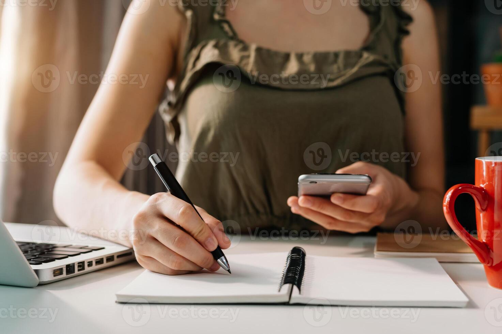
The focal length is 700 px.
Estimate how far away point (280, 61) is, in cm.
92.0
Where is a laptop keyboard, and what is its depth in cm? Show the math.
Location: (52, 252)
Edges: (23, 253), (103, 248)
Size in pixels = √((103 - 23)² + (253 - 248)²) = 80 px
Real size ≈ 7.7 cm
Depth = focal length · real size / size in pixels = 700 · 7.7 / 80 = 67.4 cm
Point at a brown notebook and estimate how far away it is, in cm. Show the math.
Location: (423, 247)
Edges: (376, 243), (475, 255)
Size in pixels = √((475 - 376)² + (255 - 243)²) = 100 px
Real size ≈ 10.1 cm
Depth = focal length · real size / size in pixels = 700 · 10.1 / 100 = 70.7 cm
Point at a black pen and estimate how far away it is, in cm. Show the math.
Location: (183, 196)
Edges: (153, 154), (231, 272)
Size in pixels = √((231 - 153)² + (272 - 154)²) = 141 px
Real size ≈ 13.1 cm
Depth = focal length · real size / size in pixels = 700 · 13.1 / 141 = 65.0 cm
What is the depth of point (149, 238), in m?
0.621
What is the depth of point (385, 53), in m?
0.940
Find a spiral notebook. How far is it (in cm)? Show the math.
Location: (304, 282)
Edges: (116, 294), (452, 282)
Size in pixels = √((452 - 116)² + (294 - 282)²) = 336 px
Real size ≈ 28.2 cm
Depth = focal length · real size / size in pixels = 700 · 28.2 / 336 = 58.8 cm
